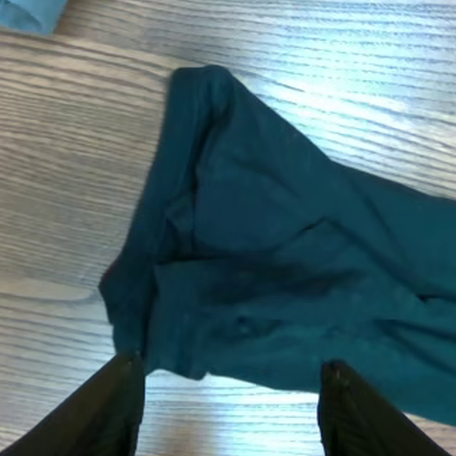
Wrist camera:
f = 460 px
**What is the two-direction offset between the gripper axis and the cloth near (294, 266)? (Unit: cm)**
4.0 centimeters to the right / 9.3 centimeters down

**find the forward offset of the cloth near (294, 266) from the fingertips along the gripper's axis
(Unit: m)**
0.186 meters

